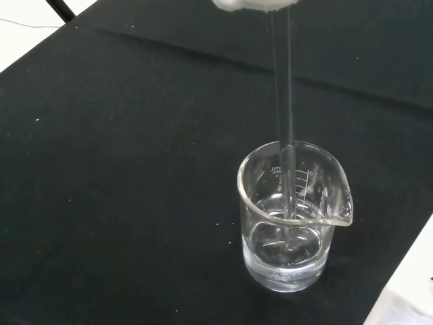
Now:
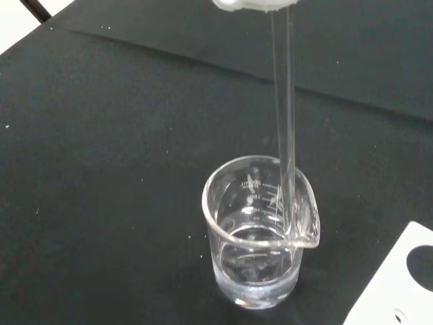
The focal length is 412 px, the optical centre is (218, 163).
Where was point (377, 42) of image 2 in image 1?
[396, 39]
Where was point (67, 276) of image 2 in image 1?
[101, 261]
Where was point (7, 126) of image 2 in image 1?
[37, 120]
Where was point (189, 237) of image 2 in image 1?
[217, 224]
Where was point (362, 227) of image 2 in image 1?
[388, 215]
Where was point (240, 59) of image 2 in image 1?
[262, 56]
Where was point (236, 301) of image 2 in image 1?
[265, 284]
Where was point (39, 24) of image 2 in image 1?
[64, 23]
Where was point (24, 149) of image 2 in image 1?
[55, 142]
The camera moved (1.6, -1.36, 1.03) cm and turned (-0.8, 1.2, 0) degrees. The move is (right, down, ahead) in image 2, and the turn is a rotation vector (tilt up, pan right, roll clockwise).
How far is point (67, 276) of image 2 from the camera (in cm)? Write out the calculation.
Match in image 1: (101, 261)
Lens distortion: small
Without the rotation = (101, 261) rotated by (0.8, -1.2, 0) degrees = (92, 256)
Disparity in x = 92 - 67 = 25 px
Pixels from centre = 92 - 218 = -126 px
Depth = (focal length * move right - pixels from centre * move ahead) / disparity = (412 * 1.6 - (-126) * 1.03) / 25 = (659.2 - (-129.78)) / 25 = 788.98 / 25 = 31.6 cm
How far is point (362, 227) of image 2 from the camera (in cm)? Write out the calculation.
Match in image 1: (388, 215)
Lens distortion: small
Without the rotation = (388, 215) rotated by (0.8, -1.2, 0) degrees = (378, 209)
Disparity in y = 209 - 227 = -18 px
Pixels from centre = 209 - 163 = 46 px
Depth = (focal length * move down - pixels from centre * move ahead) / disparity = (412 * (-1.36) - 46 * 1.03) / (-18) = (-560.32 - 47.38) / (-18) = -607.7 / (-18) = 33.8 cm
